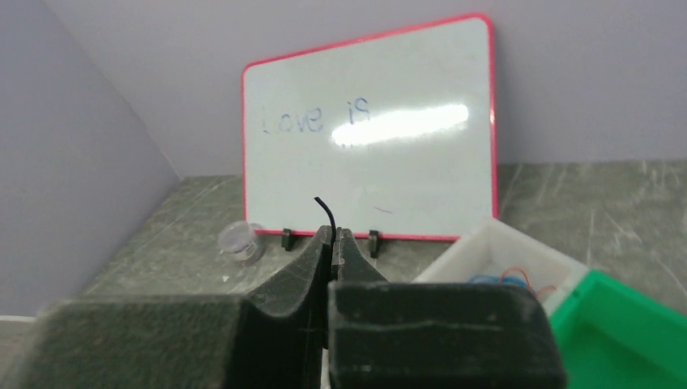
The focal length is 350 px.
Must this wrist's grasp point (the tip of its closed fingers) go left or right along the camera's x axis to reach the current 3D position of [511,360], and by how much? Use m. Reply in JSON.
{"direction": "right", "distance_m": 0.019}

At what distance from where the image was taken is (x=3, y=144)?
59.8 cm

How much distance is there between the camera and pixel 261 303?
0.069 m

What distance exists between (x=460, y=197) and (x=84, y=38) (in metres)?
0.782

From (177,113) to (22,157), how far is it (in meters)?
0.276

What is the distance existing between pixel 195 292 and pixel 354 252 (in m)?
0.563

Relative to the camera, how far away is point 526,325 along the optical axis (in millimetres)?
32

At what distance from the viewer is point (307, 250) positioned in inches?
4.45

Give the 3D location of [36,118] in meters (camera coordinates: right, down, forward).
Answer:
(-0.579, -0.137, 0.641)

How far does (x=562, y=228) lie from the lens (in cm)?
46.8

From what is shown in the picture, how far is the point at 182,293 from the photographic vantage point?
59.5 cm

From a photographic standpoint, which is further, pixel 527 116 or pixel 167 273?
pixel 167 273

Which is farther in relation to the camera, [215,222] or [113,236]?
[113,236]

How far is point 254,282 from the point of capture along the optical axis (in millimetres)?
563

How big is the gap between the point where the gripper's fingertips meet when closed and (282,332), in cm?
10.4

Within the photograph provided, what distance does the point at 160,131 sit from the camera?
0.826 m

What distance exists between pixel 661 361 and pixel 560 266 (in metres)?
0.116

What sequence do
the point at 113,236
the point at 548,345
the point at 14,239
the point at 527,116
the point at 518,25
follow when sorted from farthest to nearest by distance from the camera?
the point at 113,236 > the point at 14,239 > the point at 527,116 > the point at 518,25 > the point at 548,345

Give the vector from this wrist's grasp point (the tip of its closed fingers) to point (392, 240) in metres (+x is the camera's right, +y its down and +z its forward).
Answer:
(0.071, 0.054, 0.393)

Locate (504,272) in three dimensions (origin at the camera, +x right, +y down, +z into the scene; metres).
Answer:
(0.190, 0.098, 0.430)

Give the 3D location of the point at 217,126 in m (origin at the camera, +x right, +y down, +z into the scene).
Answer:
(-0.284, -0.143, 0.753)

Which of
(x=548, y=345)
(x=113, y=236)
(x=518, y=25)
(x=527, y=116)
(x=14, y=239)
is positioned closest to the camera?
(x=548, y=345)

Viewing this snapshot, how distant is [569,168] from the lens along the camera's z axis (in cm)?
54.1

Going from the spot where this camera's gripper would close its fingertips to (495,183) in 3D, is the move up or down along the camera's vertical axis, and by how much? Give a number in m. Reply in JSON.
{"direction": "up", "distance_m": 0.031}

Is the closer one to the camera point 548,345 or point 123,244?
point 548,345

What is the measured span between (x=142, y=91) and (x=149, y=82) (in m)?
0.040

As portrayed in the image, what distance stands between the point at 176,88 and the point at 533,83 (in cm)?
65.7
